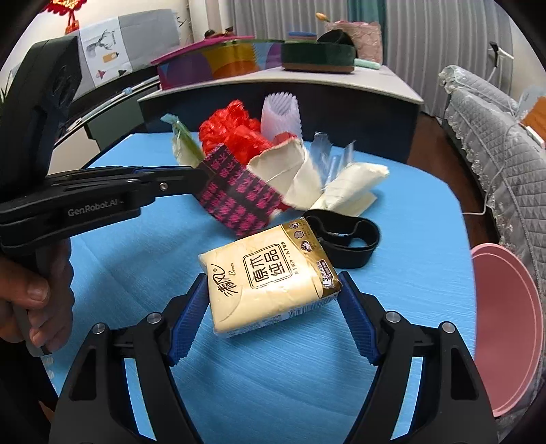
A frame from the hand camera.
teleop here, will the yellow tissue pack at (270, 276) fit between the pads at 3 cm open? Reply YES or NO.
NO
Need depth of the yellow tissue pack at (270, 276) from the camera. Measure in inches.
4.2
